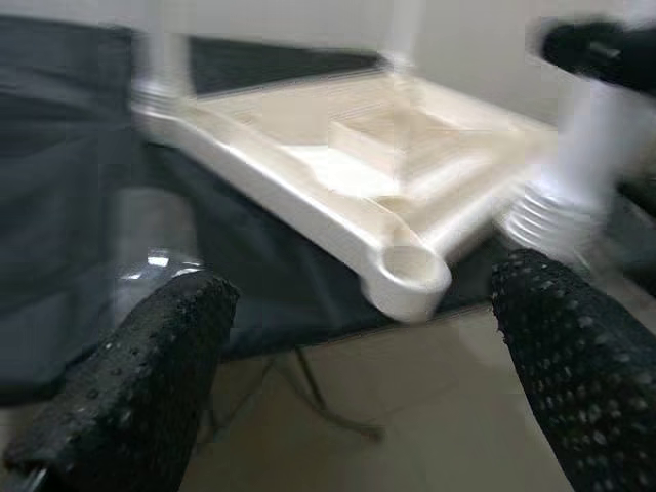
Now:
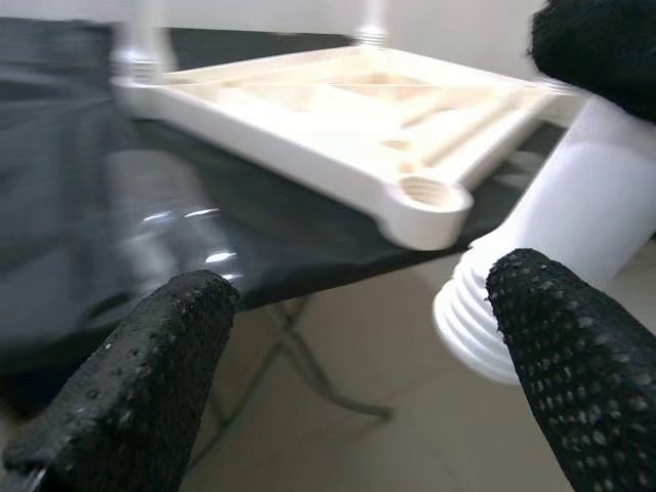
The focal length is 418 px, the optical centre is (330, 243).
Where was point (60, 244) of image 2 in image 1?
[56, 290]
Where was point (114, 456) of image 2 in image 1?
on the gripper
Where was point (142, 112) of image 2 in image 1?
[156, 141]
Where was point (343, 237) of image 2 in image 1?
[330, 294]
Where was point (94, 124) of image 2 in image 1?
[109, 152]
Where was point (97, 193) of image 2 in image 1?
[99, 233]
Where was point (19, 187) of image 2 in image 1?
[28, 222]
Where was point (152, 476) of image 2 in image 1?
on the gripper
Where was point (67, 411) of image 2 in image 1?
on the gripper
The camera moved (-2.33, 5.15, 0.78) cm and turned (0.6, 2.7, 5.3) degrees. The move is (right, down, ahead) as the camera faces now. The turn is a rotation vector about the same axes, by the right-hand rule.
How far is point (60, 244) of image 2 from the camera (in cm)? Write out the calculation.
Match in image 1: (56, 290)
Lens distortion: small
With the camera's turn undone = (56, 290) rotated by (-0.6, -2.7, -5.3) degrees = (32, 323)
Shift in y = 323 - 244 = 79 px
Pixels from centre = 323 - 243 = 80 px
Depth = (focal length * move down - pixels from centre * move ahead) / shift = (418 * 5.15 - 80 * 0.78) / 79 = (2152.7 - 62.4) / 79 = 2090.3 / 79 = 26.5 cm
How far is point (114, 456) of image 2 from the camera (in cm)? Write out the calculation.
Match in image 1: it moves with the camera, so can't triangulate
Depth by eye ≈ 5.4 cm
